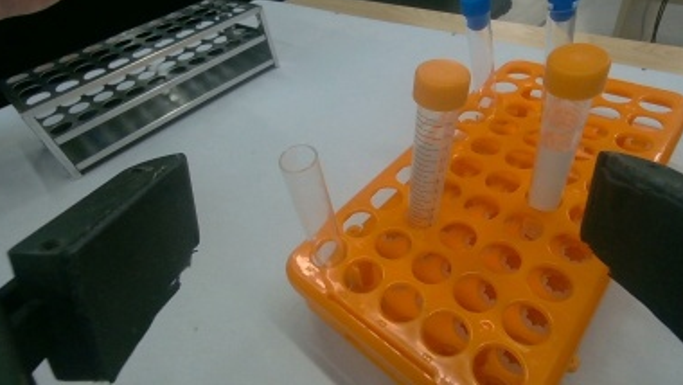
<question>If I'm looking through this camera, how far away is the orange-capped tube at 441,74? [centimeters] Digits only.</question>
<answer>14.3</answer>
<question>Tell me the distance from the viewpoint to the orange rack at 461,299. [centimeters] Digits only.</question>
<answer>16.9</answer>
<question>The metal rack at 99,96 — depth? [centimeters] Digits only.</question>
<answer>37.5</answer>
